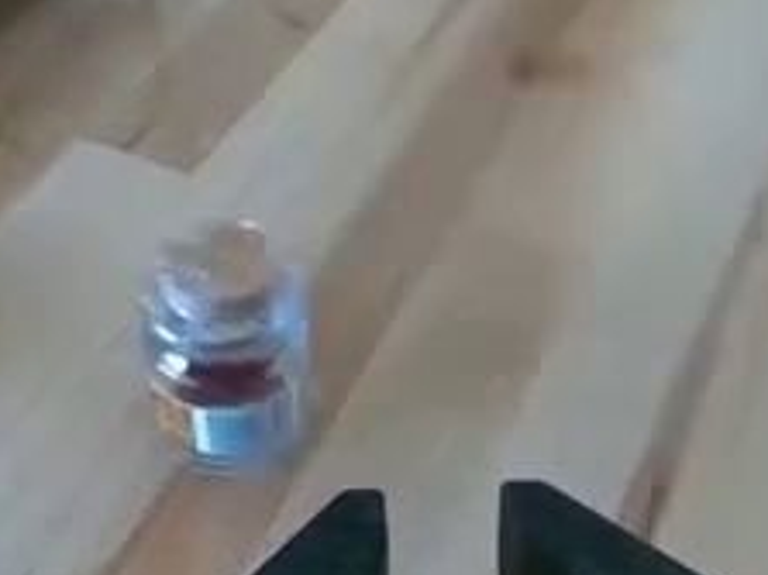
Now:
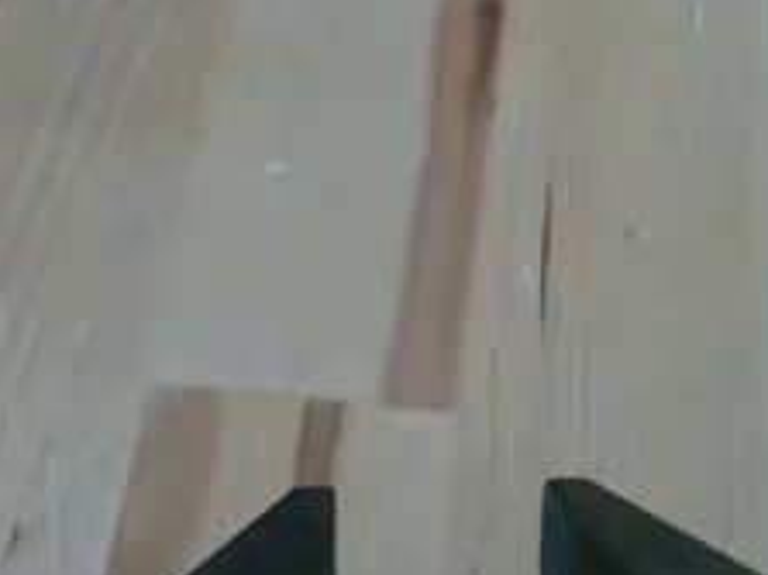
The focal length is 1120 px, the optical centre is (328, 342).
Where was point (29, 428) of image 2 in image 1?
out of view
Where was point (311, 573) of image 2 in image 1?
on the gripper
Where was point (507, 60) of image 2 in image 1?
[660, 526]
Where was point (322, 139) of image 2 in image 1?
hidden
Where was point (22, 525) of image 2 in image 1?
out of view
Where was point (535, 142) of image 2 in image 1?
out of view
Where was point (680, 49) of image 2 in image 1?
[764, 555]
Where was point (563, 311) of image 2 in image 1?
out of view
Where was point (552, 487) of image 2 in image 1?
on the gripper
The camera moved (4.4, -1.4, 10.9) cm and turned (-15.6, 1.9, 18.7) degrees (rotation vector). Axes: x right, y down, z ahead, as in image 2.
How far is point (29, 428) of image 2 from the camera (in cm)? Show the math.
Match in image 1: out of view, so can't triangulate
Depth by eye: about 15.8 cm
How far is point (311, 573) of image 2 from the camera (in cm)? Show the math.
Match in image 1: it moves with the camera, so can't triangulate
Depth by eye: about 8.4 cm
